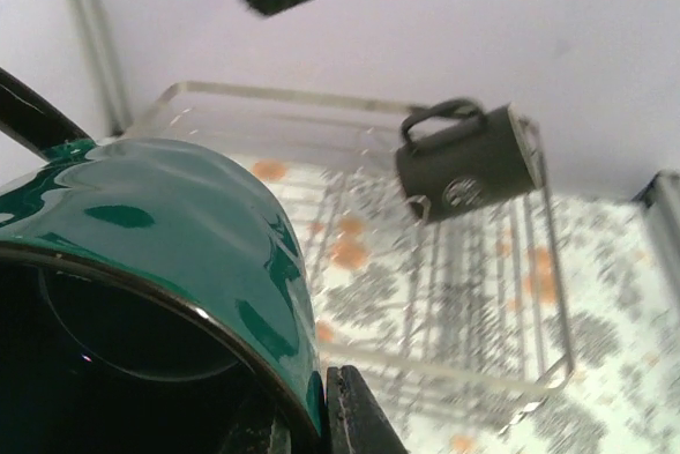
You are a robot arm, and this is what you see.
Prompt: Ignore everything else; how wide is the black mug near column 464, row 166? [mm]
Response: A grasp on the black mug near column 464, row 166 requires a jaw opening of about 115 mm.

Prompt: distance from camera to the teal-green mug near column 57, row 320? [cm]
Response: The teal-green mug near column 57, row 320 has a depth from the camera of 14.8 cm.

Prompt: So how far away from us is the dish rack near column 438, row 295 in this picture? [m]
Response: Along the camera's viewing axis, the dish rack near column 438, row 295 is 0.484 m out.

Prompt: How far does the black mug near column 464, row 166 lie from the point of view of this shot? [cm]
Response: In camera coordinates, the black mug near column 464, row 166 has a depth of 44.3 cm.

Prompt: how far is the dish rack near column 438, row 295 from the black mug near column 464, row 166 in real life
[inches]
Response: distance from the black mug near column 464, row 166 to the dish rack near column 438, row 295 is roughly 5.0 in

